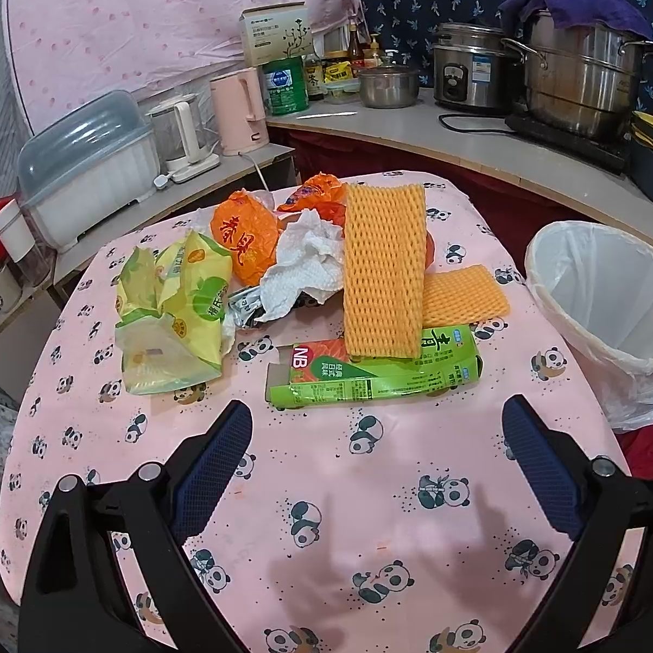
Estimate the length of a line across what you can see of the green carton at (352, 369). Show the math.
True size ~ 17.0 cm
Endpoints: (266, 380), (479, 355)
Apparent size = sqrt((479 - 266)**2 + (380 - 355)**2) = 214 px
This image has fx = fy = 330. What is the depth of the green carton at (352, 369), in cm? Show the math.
Distance = focal length * true size / apparent size = 330 * 17.0 / 214 = 26.2 cm
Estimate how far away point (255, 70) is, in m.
0.656
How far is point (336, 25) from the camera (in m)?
1.005
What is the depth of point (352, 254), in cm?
25.5
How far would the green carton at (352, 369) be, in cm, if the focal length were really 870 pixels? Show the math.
Distance = focal length * true size / apparent size = 870 * 17.0 / 214 = 69.1 cm
